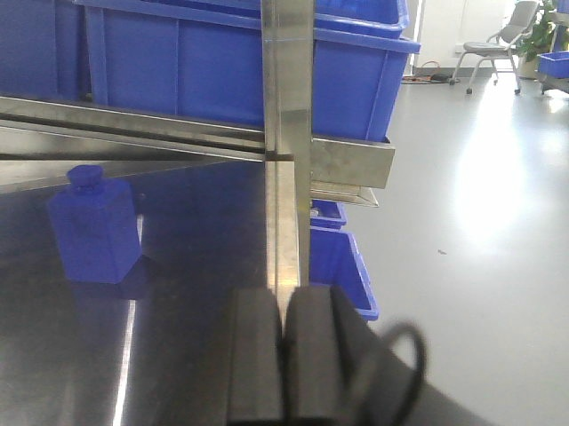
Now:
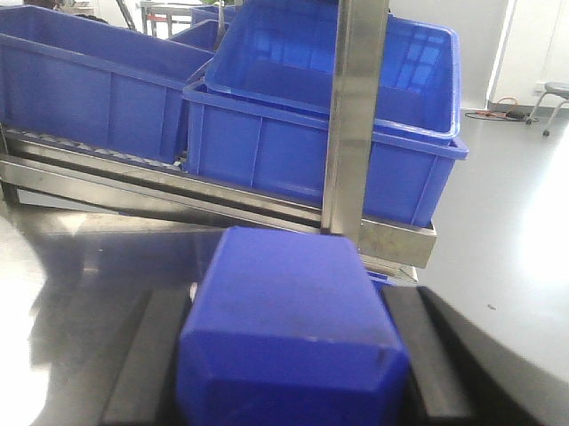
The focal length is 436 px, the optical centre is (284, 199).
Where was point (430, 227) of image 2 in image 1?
[387, 141]
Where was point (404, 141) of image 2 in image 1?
[350, 36]
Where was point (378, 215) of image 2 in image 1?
[328, 133]
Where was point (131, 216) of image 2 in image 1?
[24, 160]
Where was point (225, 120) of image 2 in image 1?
[133, 29]
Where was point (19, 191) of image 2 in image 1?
out of view
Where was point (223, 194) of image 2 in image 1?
[143, 125]
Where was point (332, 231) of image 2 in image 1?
[280, 152]
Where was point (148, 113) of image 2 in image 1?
[35, 35]
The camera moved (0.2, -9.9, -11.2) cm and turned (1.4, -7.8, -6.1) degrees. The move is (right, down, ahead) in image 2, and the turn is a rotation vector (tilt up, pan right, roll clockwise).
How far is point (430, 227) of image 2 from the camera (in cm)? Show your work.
Same point in image 1: (387, 141)
Lens distortion: small
With the camera's turn undone = (387, 141) rotated by (-1.4, 7.8, 6.1) degrees = (457, 164)
Parallax in y = 164 - 227 = -63 px
Pixels from centre = 164 - 199 = -35 px
Depth = (focal length · move down - pixels from centre · move ahead) / parallax = (436 · (-9.9) - (-35) · (-11.2)) / (-63) = (-4316.4 - 392) / (-63) = -4708.4 / (-63) = 74.7 cm
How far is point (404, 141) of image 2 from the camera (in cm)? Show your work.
Same point in image 1: (350, 36)
Lens distortion: small
With the camera's turn undone = (350, 36) rotated by (-1.4, 7.8, 6.1) degrees = (428, 54)
Parallax in y = 54 - 141 = -87 px
Pixels from centre = 54 - 199 = -145 px
Depth = (focal length · move down - pixels from centre · move ahead) / parallax = (436 · (-9.9) - (-145) · (-11.2)) / (-87) = (-4316.4 - 1624) / (-87) = -5940.4 / (-87) = 68.3 cm
